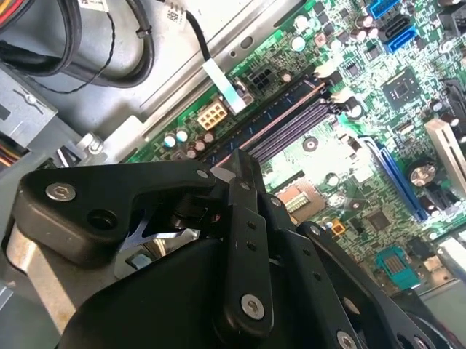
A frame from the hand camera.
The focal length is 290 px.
1. What's the square chip at pixel (x=402, y=90)'s width (centimeters)?
2.2 cm
2. Depth to the motherboard, please. Report lengths in centimeters.
20.9 cm
3. What's the camera depth reading for the square chip at pixel (x=402, y=90) (centimeters)?
19.9 cm
4. Determine the distance from the motherboard at pixel (x=350, y=119) to the square chip at pixel (x=402, y=90). Report lengths in centimeters.
3.9 cm
